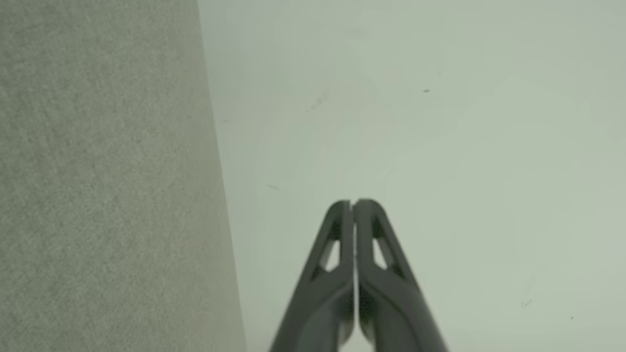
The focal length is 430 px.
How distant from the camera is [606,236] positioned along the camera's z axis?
2.449 feet

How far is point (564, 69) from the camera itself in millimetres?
623

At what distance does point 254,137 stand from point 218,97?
0.280 feet

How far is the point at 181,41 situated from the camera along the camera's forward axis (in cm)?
31.5

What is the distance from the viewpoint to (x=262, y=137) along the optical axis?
70.4cm

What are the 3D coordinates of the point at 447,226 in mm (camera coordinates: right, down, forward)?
(245, 92, 768)

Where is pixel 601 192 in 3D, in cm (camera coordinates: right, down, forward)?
(50.0, 2.9, 70.6)

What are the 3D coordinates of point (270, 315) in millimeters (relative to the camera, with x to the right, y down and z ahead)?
(-84, 281, 876)

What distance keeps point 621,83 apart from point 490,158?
0.733 feet

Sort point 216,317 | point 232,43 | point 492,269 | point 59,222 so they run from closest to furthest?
point 59,222
point 216,317
point 232,43
point 492,269

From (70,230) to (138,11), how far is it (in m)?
0.13

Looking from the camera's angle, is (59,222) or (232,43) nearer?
(59,222)

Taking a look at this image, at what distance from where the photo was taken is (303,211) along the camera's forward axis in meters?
0.77

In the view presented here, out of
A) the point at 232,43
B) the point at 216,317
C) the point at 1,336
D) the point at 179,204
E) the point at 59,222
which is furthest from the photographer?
the point at 232,43

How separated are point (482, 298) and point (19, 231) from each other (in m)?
0.84

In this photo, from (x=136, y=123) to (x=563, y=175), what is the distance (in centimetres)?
69.2

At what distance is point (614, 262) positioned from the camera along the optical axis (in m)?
0.78

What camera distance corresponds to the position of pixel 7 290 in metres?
0.16

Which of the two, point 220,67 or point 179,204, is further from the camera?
point 220,67

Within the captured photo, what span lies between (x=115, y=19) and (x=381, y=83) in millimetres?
478

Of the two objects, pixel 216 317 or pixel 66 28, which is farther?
pixel 216 317

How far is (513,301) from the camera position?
0.83 metres

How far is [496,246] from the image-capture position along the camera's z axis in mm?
779
